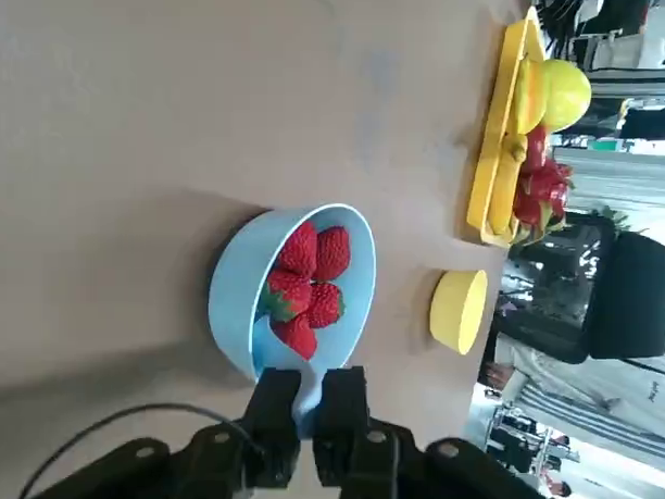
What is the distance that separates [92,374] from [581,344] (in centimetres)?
145.0

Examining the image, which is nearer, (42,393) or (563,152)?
(42,393)

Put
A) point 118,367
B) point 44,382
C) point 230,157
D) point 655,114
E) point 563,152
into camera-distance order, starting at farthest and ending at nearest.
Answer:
point 563,152
point 655,114
point 230,157
point 118,367
point 44,382

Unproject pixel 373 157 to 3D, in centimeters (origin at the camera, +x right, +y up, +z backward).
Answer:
(3.4, 7.8, -35.5)

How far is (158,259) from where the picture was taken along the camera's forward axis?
0.666 ft

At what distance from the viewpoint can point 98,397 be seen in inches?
7.50

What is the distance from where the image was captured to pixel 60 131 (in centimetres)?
15.8

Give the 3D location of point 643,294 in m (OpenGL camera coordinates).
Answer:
(0.948, -0.136, -1.249)

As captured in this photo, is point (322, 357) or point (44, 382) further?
point (322, 357)

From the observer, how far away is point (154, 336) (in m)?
0.210

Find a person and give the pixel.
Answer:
(554, 408)

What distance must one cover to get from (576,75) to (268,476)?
0.710 metres

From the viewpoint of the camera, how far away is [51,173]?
0.520ft

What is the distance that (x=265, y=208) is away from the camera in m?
0.259

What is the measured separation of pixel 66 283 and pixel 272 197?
12.4cm

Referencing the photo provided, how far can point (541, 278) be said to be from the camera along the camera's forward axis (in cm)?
480.0

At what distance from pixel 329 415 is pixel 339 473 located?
1.7cm

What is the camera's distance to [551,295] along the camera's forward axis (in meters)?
4.687
